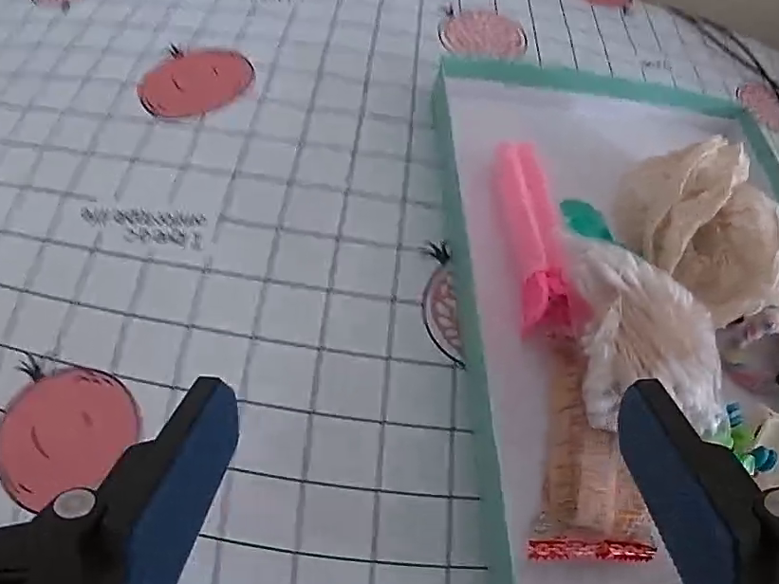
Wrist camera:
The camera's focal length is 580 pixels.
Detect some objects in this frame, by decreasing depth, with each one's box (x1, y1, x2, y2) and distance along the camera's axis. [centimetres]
1. beige plastic bag: [612, 137, 749, 275]; 27.6 cm
2. pink plastic roll: [492, 142, 591, 337]; 27.5 cm
3. white plastic bag: [566, 236, 725, 434]; 21.6 cm

